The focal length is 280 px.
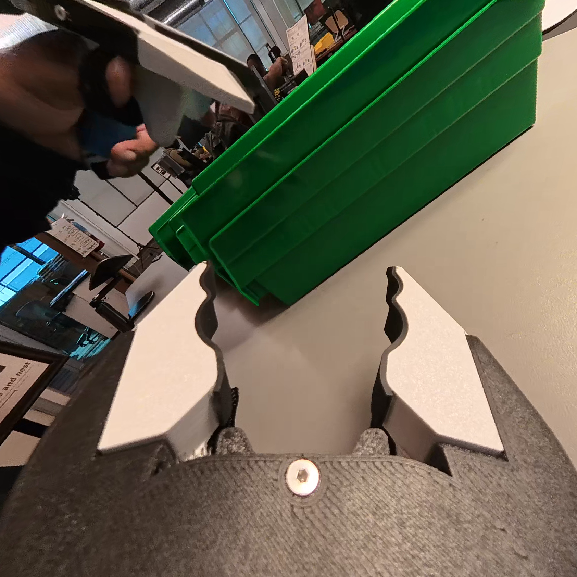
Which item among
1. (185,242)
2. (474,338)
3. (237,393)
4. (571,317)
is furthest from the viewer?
(185,242)

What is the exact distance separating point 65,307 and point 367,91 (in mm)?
4200

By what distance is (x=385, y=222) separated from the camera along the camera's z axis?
9.31 inches

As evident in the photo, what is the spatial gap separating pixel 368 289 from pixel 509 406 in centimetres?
15.8

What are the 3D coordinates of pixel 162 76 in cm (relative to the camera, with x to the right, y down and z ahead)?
(-7.5, -12.7, 17.0)

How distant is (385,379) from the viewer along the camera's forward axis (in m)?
0.07

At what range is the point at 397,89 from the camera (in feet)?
0.58

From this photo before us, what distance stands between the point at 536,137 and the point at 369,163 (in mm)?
141

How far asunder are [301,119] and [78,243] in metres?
2.76

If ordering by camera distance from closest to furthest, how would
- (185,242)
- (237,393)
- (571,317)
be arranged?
(571,317), (237,393), (185,242)

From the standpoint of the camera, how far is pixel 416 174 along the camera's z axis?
0.22 m

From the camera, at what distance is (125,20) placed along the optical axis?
0.15m

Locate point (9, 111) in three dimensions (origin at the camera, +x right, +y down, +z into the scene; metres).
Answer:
(-0.187, -0.120, 0.197)

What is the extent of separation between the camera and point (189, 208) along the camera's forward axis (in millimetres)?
190

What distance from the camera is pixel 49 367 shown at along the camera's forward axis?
0.64 m

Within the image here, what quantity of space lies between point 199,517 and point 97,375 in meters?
0.05

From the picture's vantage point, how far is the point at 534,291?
14.1cm

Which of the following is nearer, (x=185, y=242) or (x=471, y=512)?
(x=471, y=512)

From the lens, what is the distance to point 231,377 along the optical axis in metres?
0.26

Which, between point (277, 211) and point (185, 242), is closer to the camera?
point (277, 211)

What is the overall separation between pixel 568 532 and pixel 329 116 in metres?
0.20

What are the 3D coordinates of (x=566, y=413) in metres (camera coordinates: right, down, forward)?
(0.114, 0.051, 0.106)

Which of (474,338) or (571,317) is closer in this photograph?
(474,338)
